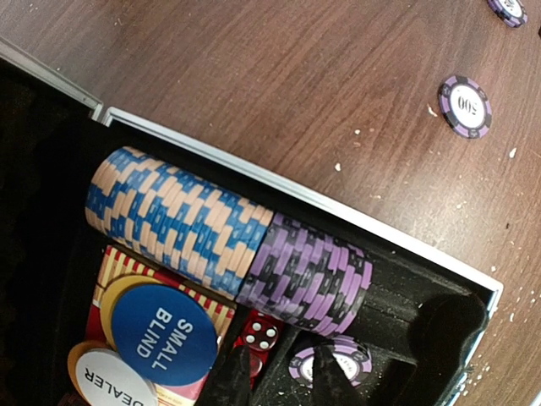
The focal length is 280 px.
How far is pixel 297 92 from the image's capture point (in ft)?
0.45

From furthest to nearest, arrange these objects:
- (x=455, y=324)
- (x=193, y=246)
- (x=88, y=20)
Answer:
(x=88, y=20)
(x=455, y=324)
(x=193, y=246)

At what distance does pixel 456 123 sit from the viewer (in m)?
0.14

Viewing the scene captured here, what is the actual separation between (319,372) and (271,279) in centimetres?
3.5

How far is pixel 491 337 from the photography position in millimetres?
141

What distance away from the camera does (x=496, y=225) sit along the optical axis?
0.14m

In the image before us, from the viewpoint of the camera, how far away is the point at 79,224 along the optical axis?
4.03 inches

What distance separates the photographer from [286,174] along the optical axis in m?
0.14

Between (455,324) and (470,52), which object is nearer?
(455,324)

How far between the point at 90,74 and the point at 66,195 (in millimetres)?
90

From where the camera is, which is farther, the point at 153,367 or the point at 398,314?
the point at 398,314

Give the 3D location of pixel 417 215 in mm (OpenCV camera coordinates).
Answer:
(74, 2, 139)

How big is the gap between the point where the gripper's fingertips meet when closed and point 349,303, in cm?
3.2

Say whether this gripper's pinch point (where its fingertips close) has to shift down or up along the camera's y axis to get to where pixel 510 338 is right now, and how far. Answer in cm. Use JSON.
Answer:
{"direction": "down", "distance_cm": 3.8}

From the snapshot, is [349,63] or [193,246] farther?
[349,63]

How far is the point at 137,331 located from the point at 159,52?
0.477 feet

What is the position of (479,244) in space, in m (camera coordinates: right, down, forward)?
(0.120, 0.019, 0.140)

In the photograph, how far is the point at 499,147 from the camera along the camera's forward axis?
13.9 cm

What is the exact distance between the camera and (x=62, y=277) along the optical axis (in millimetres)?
102

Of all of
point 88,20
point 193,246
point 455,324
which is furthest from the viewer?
point 88,20

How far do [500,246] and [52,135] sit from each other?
0.25 meters

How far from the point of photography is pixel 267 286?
0.09 m

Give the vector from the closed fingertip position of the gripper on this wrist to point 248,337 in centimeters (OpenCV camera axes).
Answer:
(-1.4, 0.3, 2.4)

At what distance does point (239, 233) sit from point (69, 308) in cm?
9.6

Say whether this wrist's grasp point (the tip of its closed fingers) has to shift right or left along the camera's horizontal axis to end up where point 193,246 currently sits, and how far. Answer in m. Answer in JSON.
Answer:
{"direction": "left", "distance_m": 0.030}

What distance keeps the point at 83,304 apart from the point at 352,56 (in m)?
0.19

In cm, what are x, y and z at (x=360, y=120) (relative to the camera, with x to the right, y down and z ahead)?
(4.3, -4.7, 13.8)
